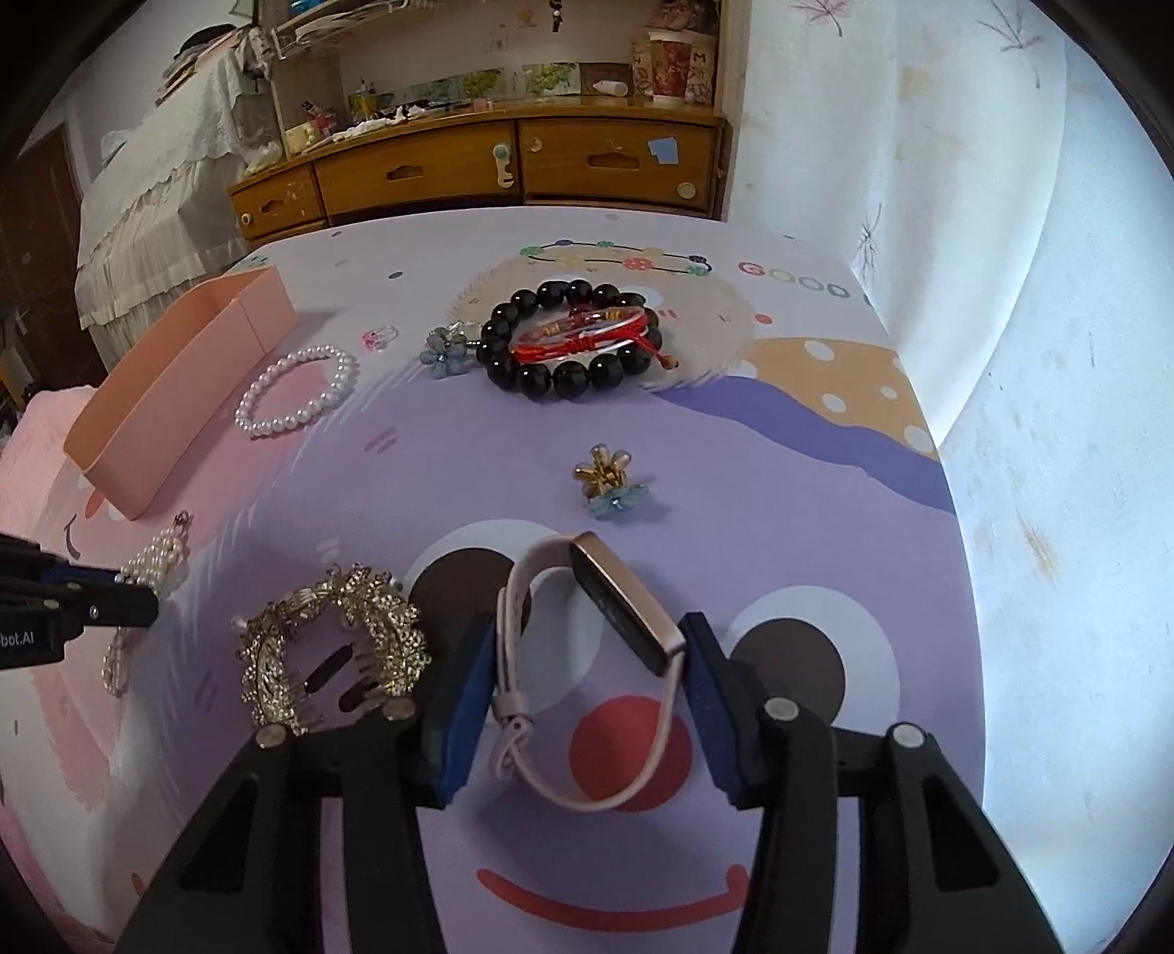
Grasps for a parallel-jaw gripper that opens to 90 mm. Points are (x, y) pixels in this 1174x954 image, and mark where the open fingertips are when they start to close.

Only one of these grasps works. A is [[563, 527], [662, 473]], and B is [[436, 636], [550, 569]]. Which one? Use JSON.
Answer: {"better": "A", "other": "misses"}

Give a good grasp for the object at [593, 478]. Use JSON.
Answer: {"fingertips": [[553, 514], [659, 467]]}

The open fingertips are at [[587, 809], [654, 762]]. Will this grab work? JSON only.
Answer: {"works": false, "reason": "too_narrow"}

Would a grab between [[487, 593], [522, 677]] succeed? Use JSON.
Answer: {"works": false, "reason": "misses"}

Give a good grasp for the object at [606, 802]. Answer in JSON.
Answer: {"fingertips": [[586, 748], [630, 839]]}

